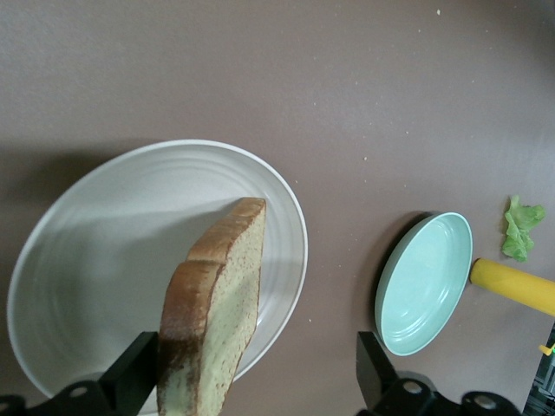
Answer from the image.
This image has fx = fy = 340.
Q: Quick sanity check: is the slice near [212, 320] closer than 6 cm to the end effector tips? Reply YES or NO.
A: YES
